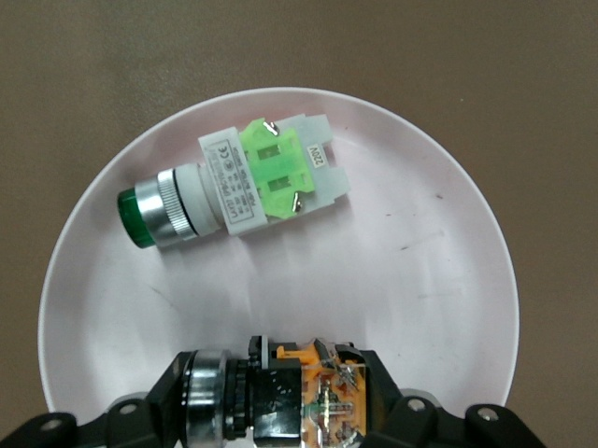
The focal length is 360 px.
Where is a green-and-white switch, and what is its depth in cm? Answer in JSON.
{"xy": [234, 182], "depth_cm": 12.8}
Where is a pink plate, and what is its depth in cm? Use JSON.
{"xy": [438, 280], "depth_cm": 16.2}
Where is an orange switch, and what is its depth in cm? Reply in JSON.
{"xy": [322, 397], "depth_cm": 12.3}
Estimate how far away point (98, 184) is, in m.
0.133
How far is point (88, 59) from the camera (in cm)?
15.1
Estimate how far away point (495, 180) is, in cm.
16.8
